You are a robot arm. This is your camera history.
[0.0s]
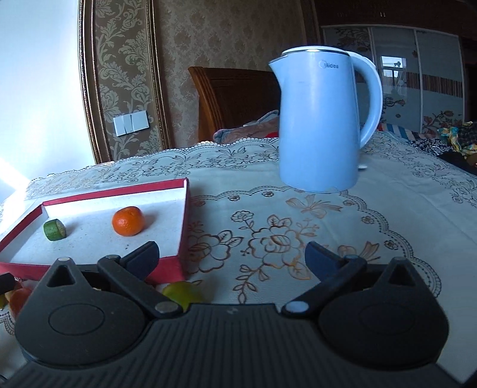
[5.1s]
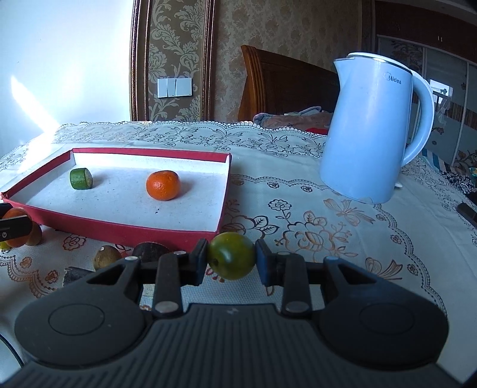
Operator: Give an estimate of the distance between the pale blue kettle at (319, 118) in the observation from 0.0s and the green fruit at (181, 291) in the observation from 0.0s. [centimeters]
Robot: 29.9
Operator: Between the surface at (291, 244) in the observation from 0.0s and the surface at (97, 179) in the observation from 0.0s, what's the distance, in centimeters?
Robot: 52.2
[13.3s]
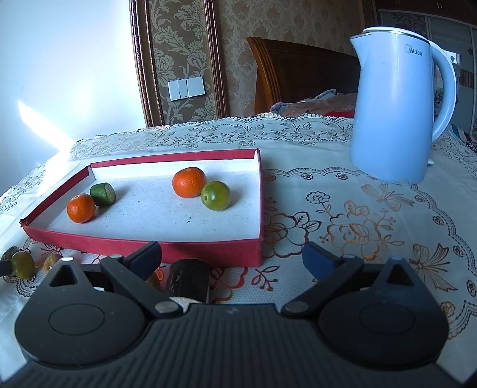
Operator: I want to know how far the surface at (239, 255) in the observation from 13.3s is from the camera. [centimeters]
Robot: 17.6
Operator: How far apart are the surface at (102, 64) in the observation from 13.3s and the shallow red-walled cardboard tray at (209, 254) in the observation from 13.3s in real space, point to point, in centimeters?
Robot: 98.0
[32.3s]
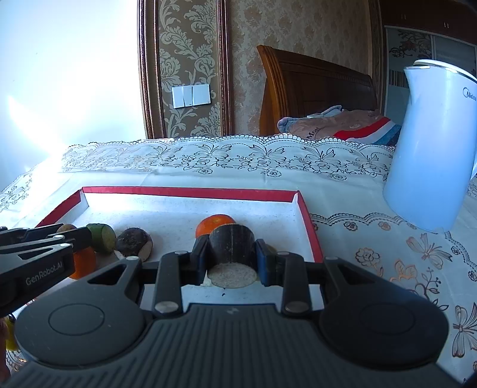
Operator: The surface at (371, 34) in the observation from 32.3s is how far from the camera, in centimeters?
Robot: 180.1
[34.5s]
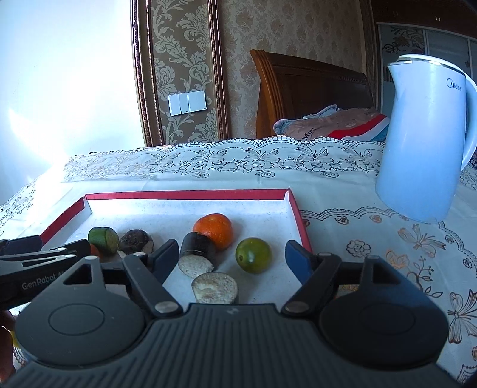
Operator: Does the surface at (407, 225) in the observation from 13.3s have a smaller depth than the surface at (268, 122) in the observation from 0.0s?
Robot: yes
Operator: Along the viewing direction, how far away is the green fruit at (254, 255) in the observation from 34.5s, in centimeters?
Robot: 19.5
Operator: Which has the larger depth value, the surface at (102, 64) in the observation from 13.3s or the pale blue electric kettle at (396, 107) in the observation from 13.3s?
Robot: surface at (102, 64) in the observation from 13.3s
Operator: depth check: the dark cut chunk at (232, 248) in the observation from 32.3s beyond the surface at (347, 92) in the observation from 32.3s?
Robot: no
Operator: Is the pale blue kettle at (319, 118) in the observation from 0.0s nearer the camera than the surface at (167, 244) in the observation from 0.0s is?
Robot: no
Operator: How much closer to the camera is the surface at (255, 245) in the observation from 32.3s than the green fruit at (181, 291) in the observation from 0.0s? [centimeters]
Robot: 2.6
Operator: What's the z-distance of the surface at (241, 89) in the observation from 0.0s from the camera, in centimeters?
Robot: 144.3
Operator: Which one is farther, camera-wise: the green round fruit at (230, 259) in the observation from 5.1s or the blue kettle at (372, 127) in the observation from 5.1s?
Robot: blue kettle
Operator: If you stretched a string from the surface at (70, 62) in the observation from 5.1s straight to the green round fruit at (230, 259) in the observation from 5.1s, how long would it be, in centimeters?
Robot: 106.3
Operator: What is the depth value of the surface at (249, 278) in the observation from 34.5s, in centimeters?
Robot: 20.1
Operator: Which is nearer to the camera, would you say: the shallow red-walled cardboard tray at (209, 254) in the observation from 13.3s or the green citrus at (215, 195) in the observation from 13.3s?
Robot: shallow red-walled cardboard tray
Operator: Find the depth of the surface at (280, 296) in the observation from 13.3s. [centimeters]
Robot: 15.6
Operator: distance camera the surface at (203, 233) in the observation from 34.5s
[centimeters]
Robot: 22.5
